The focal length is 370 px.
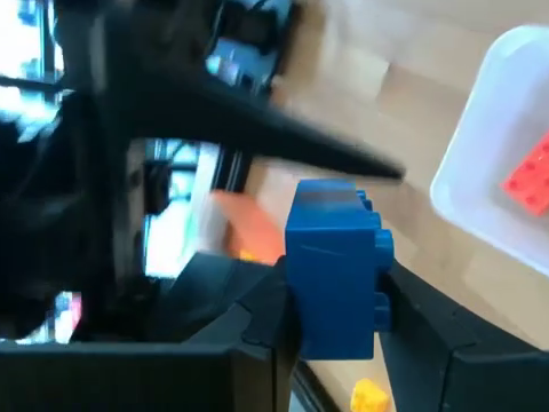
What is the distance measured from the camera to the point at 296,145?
0.105m

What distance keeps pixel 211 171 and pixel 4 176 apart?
1.899 feet

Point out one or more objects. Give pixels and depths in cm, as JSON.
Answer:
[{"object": "blue block", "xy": [329, 287], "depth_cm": 8.5}]

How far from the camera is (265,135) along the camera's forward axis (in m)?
0.103

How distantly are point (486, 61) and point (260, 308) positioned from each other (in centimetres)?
23.5

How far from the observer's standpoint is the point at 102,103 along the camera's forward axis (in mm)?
99

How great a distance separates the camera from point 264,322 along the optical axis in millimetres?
66

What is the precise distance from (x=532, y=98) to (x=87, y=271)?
0.303 m

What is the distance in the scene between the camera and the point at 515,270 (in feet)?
0.901

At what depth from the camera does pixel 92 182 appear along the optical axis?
0.377ft

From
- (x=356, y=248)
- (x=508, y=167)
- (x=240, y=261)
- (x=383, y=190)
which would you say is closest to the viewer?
(x=356, y=248)

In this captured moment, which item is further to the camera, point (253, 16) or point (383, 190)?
point (253, 16)

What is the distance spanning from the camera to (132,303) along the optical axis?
0.436 ft

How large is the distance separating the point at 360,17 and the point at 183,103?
376 mm

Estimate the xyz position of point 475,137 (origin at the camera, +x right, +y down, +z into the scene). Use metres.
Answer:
(0.146, -0.050, 0.259)

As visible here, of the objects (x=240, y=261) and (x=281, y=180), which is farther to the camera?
(x=281, y=180)

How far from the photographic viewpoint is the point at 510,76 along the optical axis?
244mm

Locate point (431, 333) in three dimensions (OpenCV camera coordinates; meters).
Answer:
(0.028, 0.022, 0.063)
